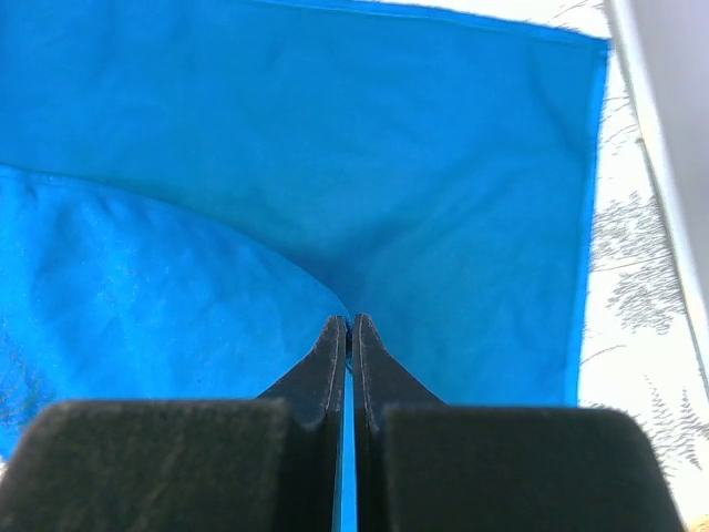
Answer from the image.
point-to-point distance the spot at (492, 163)–the spot at (388, 245) (cm) = 7.7
the spot at (689, 104) camera distance (cm) = 26.4
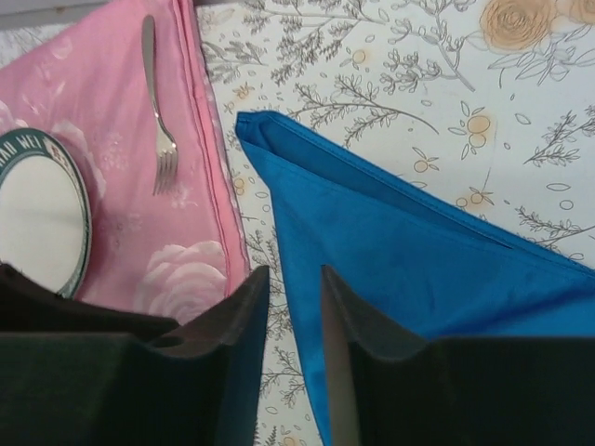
point-to-point distance the spot at (321, 332)–the spot at (23, 56) (cm) = 41.1
the spot at (419, 245) camera distance (cm) = 23.9
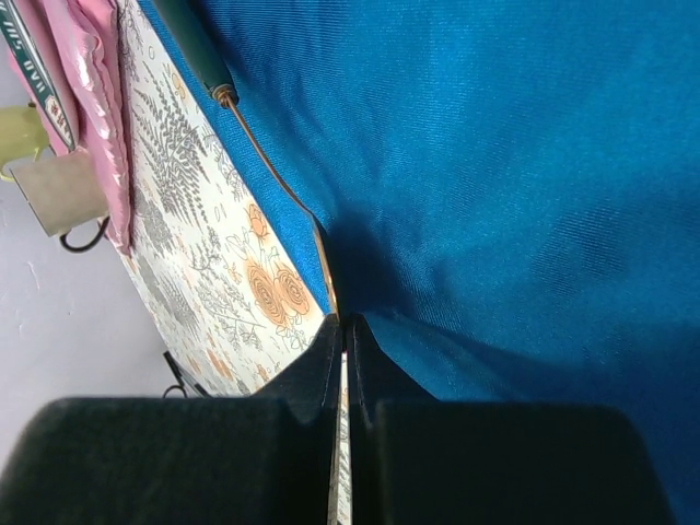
point-to-point distance the spot at (520, 54)–the spot at (74, 304) (cm) = 97.4
the spot at (316, 44) camera distance (cm) = 11.8
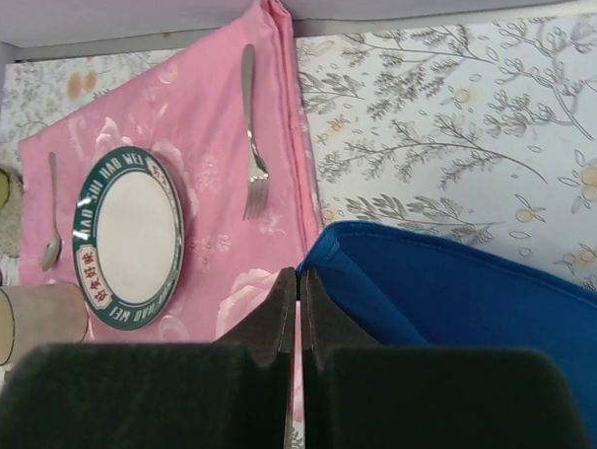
point-to-point distance the spot at (98, 315)–the spot at (84, 301) (cm) = 6.6
the spot at (79, 111) camera distance (cm) = 50.2
